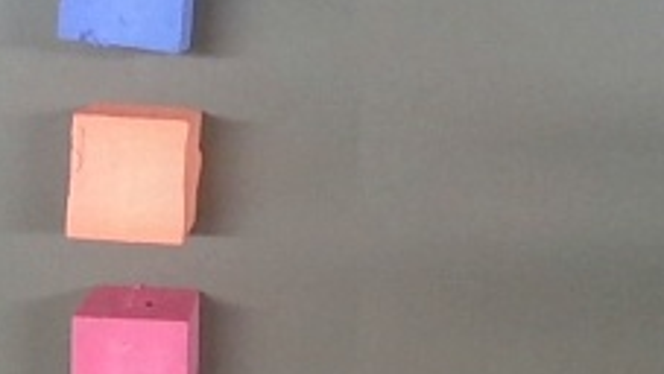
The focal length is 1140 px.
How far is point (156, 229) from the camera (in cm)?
57.0
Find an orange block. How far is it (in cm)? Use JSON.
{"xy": [136, 156], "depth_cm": 56.6}
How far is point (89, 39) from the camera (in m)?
0.562
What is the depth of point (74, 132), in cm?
56.8
